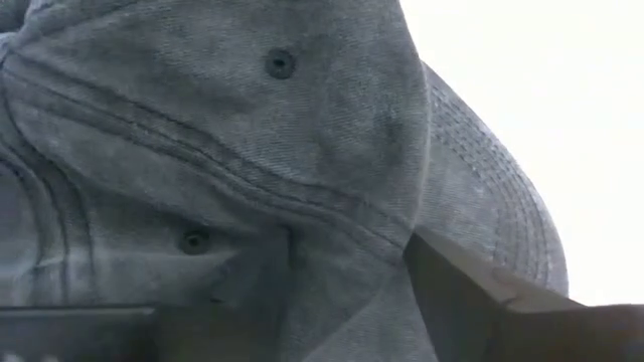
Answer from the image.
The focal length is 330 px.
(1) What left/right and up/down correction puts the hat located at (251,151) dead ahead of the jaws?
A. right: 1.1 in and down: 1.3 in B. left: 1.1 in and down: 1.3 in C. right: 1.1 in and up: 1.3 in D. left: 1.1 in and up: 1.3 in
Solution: D. left: 1.1 in and up: 1.3 in
